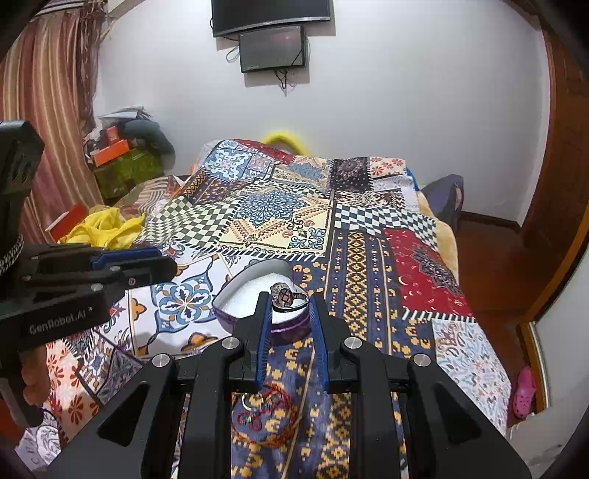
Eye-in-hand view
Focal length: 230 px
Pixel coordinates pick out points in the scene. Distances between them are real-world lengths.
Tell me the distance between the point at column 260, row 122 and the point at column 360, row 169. Around 37 inches
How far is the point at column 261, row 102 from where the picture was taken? Around 49 inches
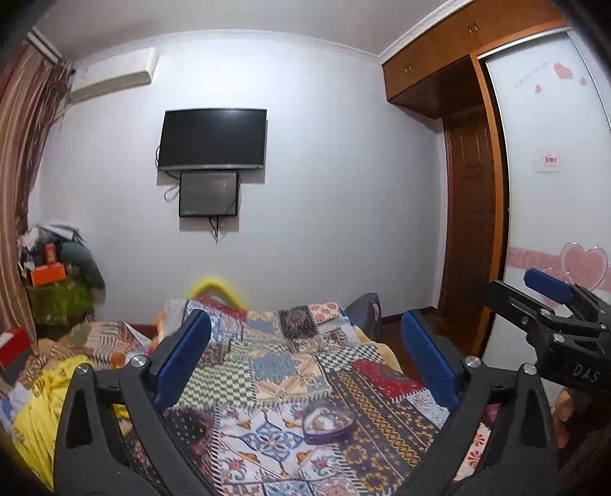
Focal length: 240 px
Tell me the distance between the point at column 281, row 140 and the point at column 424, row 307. Around 81 inches
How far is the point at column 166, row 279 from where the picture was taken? Around 56 inches
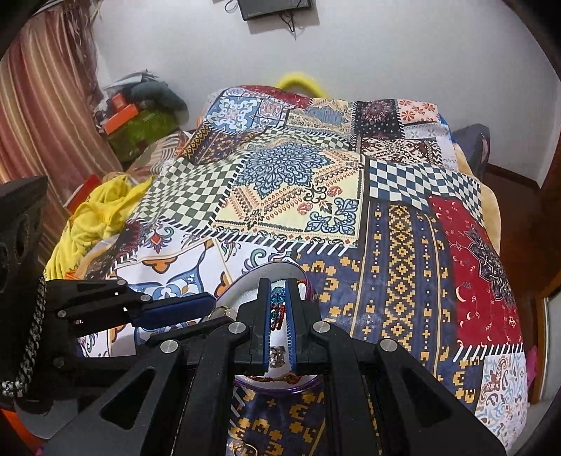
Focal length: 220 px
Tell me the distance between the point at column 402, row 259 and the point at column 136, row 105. Around 67 inches
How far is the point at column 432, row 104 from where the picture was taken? Around 17 inches
